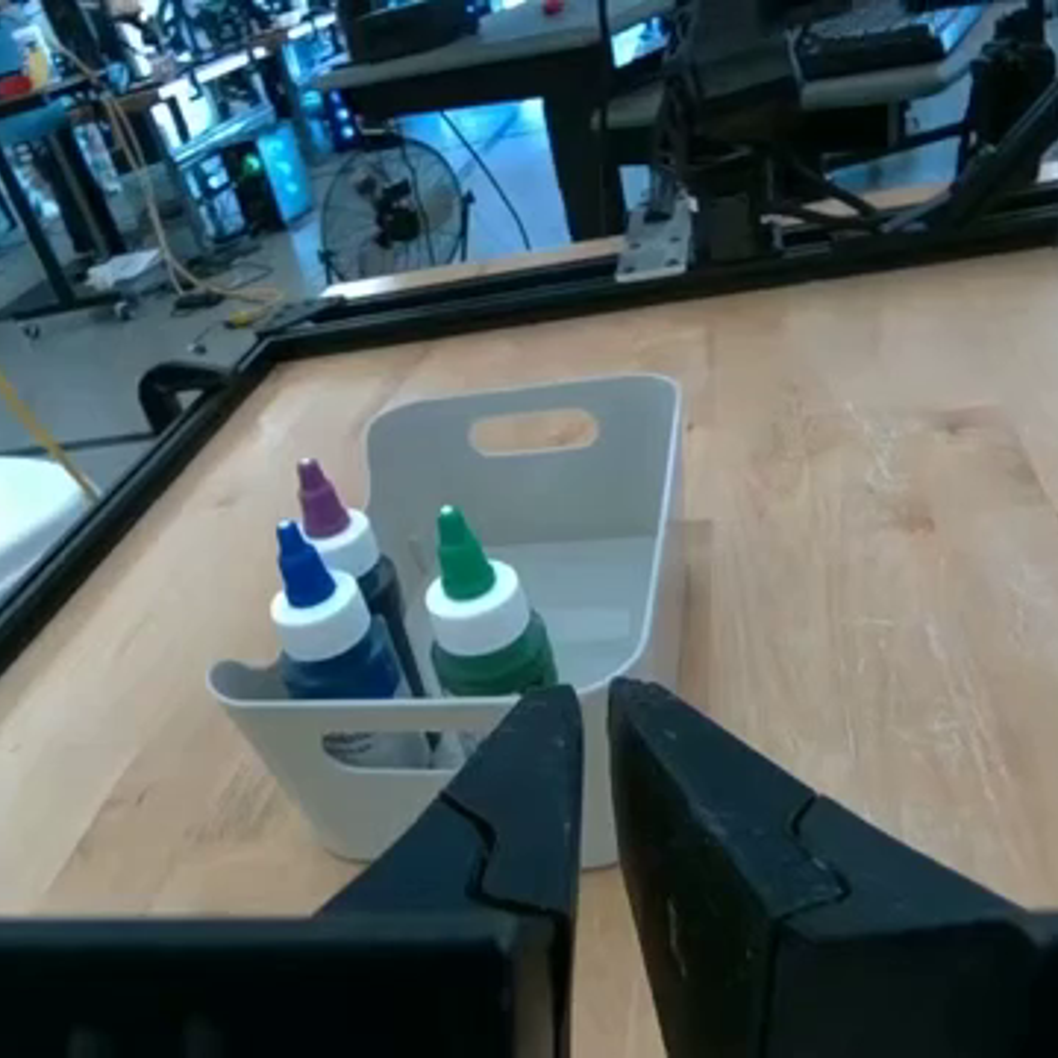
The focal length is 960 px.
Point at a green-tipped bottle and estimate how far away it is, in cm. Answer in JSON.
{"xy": [492, 650], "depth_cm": 26.4}
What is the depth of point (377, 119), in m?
1.326
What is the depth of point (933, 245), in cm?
65.5
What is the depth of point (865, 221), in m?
0.689
